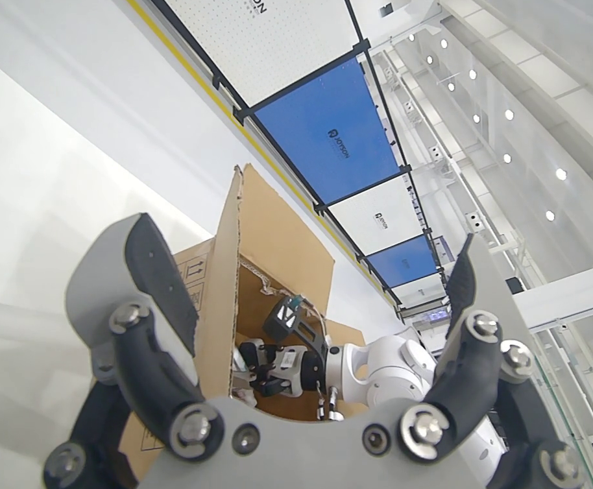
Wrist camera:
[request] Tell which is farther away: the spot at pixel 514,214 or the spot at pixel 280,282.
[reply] The spot at pixel 514,214 is further.
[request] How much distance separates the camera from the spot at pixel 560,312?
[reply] I'd say 5.62 m.
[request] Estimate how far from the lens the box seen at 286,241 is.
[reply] It's 0.49 m away.
